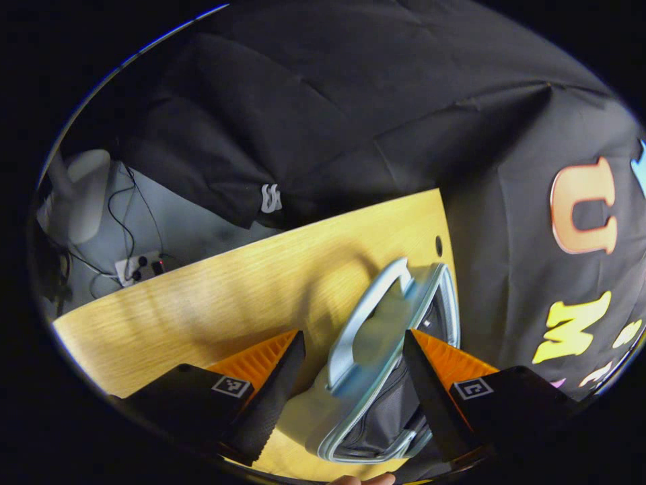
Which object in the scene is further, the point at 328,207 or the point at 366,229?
the point at 328,207

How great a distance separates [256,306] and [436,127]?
2.008 feet

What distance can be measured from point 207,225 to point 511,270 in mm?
1150

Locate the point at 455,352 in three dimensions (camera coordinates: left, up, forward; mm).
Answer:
(-71, -71, 88)

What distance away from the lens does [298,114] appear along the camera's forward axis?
0.456 m

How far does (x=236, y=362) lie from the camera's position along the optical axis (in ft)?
0.303

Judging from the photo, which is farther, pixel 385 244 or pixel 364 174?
pixel 364 174

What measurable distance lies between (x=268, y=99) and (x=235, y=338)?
0.546 m

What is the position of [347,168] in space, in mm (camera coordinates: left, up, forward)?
(-71, 270, 646)

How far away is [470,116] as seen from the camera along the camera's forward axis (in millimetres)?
376

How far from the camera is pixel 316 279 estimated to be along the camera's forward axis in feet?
0.608

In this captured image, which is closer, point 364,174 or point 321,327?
point 321,327

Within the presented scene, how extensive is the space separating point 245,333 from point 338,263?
0.375 ft

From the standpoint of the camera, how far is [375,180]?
65.5 centimetres

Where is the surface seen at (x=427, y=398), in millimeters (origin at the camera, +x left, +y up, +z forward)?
(-46, -87, 68)

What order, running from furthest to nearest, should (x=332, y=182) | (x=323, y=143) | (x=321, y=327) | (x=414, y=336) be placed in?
(x=332, y=182)
(x=323, y=143)
(x=321, y=327)
(x=414, y=336)

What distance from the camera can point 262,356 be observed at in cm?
10.2

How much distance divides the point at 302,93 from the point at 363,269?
0.468 metres

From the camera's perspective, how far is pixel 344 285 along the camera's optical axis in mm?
210

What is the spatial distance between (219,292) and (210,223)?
2.835ft

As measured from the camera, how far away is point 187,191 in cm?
69.7

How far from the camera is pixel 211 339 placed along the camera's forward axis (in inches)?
4.57

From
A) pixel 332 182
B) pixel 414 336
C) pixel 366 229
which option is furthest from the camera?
pixel 332 182
